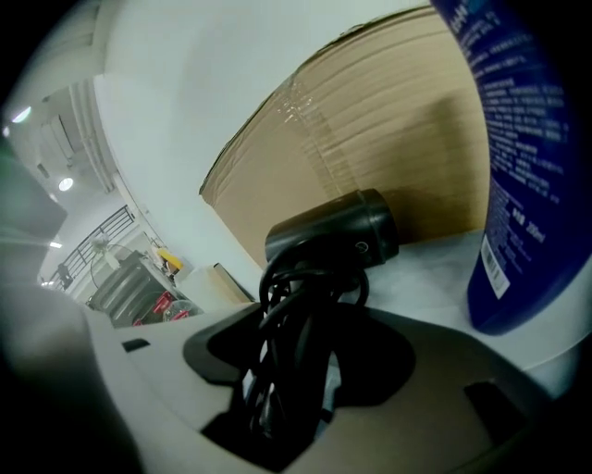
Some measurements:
Q: From the viewpoint of this shot, is the cardboard sheet seen at <397, 121> under 60mm away? Return a boolean.
A: False
Q: Need depth of the point at <202, 118> from the camera.
A: The point at <202, 118> is at a depth of 171mm.
Q: Can you estimate how far the point at <392, 172> is from the point at <199, 120>?
A: The point at <199, 120> and the point at <392, 172> are 306mm apart.
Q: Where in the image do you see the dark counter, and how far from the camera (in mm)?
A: I don't see the dark counter anywhere in the frame.
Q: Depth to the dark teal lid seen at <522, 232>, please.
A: I don't see the dark teal lid anywhere in the frame.
Q: What's the depth to the black hair dryer seen at <338, 231>?
A: As far as I can tell, the black hair dryer seen at <338, 231> is 101mm from the camera.
